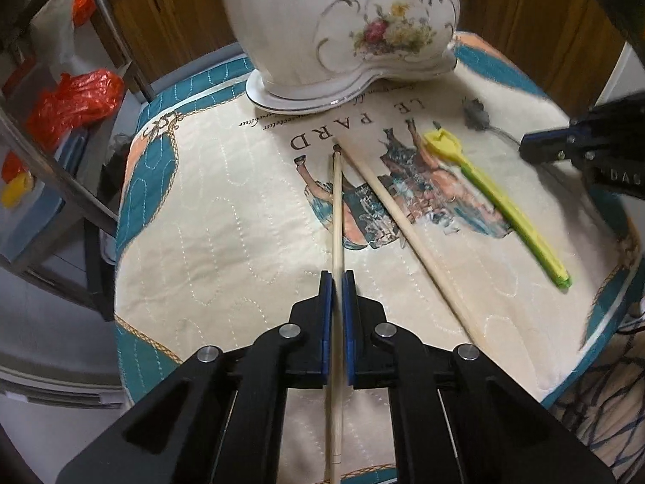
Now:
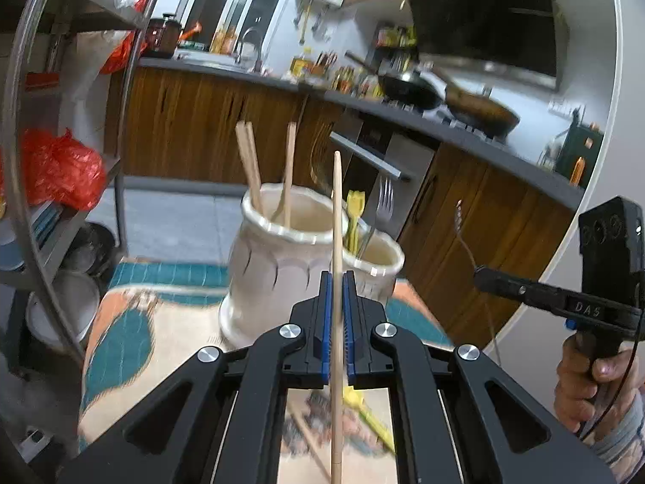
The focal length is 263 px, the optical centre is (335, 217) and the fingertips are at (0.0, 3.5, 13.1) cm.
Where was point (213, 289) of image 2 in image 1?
[239, 77]
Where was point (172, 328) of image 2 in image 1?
[196, 134]
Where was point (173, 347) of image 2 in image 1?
[199, 153]
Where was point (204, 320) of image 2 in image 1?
[233, 109]
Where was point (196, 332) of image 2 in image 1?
[224, 124]
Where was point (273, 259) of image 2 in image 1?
out of view
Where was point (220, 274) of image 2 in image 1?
[245, 63]
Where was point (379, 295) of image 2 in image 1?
out of view
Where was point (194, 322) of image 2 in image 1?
[222, 115]
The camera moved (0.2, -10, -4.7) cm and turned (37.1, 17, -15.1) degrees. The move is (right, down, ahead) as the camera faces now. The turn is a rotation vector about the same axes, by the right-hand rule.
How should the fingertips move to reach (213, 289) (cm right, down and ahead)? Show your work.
In image 1: (239, 77)
Lens distortion: too large to triangulate
Depth by eye: about 27.6 cm
Right of the camera: about -14.3 cm
Down from the camera: about 8.5 cm
Offset = (right, down, depth) - fingertips = (-14.3, 8.5, 27.6) - (0.0, 3.5, 13.1) = (-14.3, 5.0, 14.5) cm
Between the fingers? no
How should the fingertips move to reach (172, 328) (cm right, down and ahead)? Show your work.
In image 1: (196, 134)
Lens distortion: too large to triangulate
Depth by eye: about 21.2 cm
Right of the camera: about -16.5 cm
Down from the camera: about 11.3 cm
Offset = (right, down, depth) - fingertips = (-16.5, 11.3, 21.2) - (0.0, 3.5, 13.1) = (-16.5, 7.8, 8.1) cm
Between the fingers? no
